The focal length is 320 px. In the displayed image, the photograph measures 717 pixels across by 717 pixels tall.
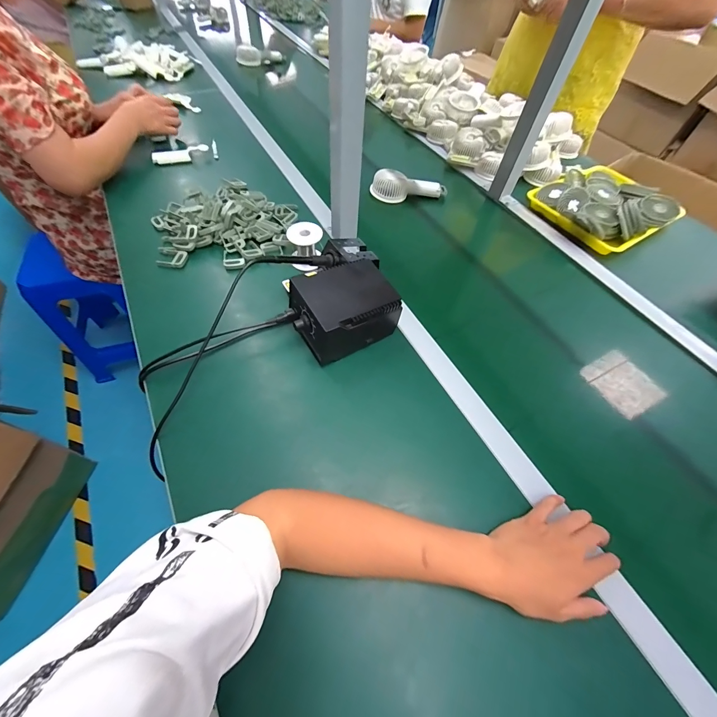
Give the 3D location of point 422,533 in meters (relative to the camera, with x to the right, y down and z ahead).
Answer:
(0.067, 0.183, 0.331)

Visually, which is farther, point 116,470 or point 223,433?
point 116,470

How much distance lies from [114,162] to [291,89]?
146.1 centimetres

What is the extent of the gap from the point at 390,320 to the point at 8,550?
1.183 meters

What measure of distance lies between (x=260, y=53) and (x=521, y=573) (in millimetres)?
1638

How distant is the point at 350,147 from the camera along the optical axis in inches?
20.11

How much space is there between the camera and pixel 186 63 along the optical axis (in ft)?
3.657

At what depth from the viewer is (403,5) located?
138.3 centimetres

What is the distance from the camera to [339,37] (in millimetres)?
398

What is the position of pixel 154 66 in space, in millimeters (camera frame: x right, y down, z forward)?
(-676, -969, 1050)

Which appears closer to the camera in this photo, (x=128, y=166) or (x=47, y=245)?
(x=128, y=166)

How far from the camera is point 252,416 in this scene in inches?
19.44

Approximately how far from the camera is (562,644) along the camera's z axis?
0.326m

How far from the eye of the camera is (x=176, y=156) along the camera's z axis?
767 mm

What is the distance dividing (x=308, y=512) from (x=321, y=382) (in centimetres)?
22.7

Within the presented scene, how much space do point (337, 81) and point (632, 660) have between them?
30.37 inches

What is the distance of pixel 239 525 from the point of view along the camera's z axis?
0.286 meters

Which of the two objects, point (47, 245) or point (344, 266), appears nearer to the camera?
point (344, 266)

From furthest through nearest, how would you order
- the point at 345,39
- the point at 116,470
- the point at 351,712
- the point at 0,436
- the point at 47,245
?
the point at 116,470
the point at 47,245
the point at 0,436
the point at 345,39
the point at 351,712

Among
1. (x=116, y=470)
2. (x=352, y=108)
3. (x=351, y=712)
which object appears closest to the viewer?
(x=351, y=712)

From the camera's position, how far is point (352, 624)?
1.163 ft

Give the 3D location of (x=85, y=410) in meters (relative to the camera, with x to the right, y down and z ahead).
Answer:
(-1.006, 0.190, 1.164)

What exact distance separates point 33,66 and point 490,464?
3.457ft
